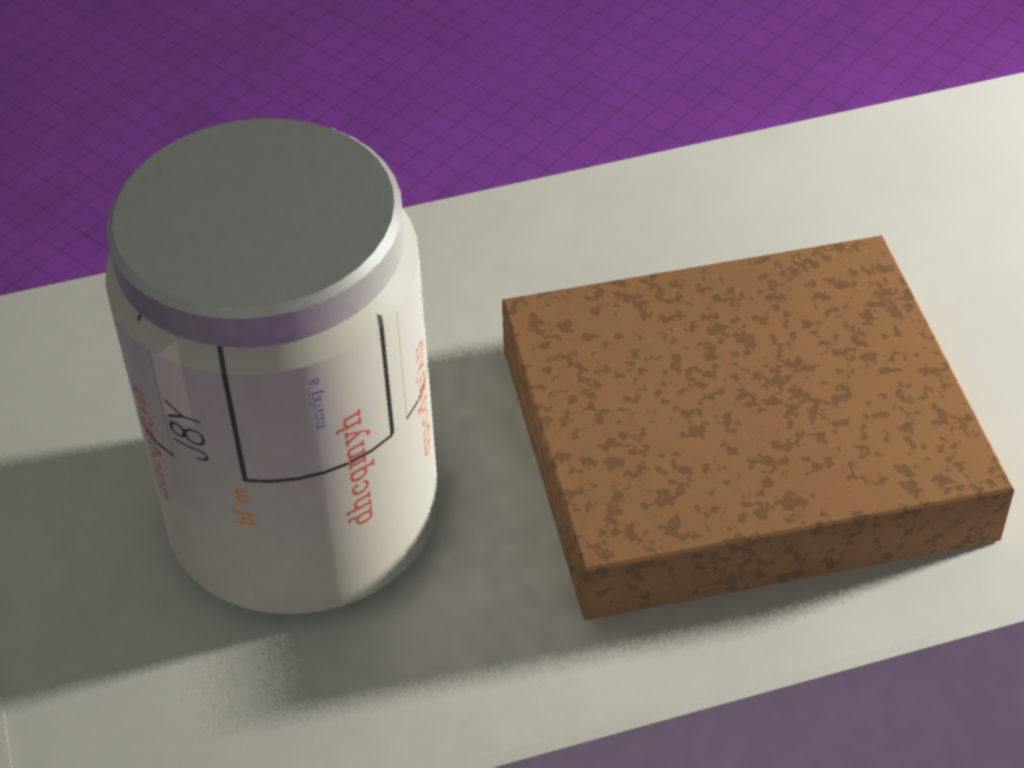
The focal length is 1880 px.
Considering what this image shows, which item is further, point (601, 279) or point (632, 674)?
point (601, 279)

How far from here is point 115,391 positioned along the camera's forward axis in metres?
0.66

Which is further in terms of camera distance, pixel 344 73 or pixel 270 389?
pixel 344 73

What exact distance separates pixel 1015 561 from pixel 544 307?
0.18 metres

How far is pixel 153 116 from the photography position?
1.52m

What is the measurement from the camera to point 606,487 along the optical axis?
593 millimetres

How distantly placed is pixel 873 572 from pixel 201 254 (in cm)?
24.0

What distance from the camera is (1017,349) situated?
0.67m

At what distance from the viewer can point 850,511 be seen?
0.58 meters

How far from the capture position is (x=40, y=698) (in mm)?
576

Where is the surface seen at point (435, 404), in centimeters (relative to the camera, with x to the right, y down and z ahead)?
(-2.7, 0.7, 65.5)

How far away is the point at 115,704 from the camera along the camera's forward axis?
57.4cm

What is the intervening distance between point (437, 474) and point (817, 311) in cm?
14.1

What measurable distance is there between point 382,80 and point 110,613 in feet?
3.30

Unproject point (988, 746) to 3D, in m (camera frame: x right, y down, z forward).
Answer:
(0.163, 0.124, 0.643)

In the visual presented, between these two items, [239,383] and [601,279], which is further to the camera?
[601,279]

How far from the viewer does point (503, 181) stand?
1462mm

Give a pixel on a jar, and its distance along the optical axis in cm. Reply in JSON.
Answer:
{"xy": [277, 361], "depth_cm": 50.7}
